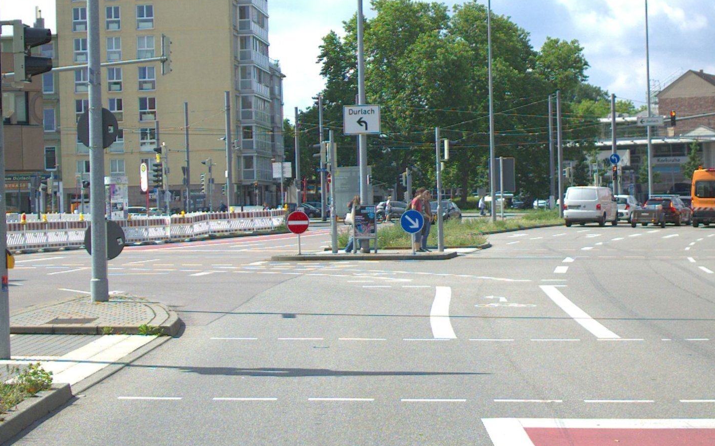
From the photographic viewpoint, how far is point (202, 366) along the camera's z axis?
1592 centimetres

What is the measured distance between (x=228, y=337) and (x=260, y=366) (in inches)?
127

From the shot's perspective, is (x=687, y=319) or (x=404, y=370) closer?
(x=404, y=370)

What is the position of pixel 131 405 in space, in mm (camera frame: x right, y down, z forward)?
(-1693, 1356, 12862)

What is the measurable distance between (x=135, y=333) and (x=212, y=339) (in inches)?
34.4

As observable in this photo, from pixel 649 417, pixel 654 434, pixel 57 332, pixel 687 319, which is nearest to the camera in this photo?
pixel 654 434

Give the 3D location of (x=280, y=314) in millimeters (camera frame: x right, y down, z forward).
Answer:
(-1054, 1234, 23480)

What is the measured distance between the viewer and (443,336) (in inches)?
763

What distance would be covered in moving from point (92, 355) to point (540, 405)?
5397 millimetres

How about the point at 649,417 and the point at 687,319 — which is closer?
the point at 649,417

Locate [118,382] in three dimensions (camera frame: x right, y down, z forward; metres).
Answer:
(-2.01, 1.33, 14.40)

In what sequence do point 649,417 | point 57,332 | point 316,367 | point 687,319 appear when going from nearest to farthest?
point 649,417
point 316,367
point 57,332
point 687,319

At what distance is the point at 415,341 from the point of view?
18.9 metres

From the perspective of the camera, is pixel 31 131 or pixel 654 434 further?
pixel 31 131

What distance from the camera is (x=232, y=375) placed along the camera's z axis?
49.4 ft

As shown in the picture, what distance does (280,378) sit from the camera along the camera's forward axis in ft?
49.3

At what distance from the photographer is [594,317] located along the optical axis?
22757 mm

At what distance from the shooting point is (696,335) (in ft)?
65.1

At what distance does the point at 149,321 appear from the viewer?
19.8 meters

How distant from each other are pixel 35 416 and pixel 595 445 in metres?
3.65

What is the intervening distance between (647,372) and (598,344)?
3.07 metres

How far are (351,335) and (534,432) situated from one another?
27.8 ft

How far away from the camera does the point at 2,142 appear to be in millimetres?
67609
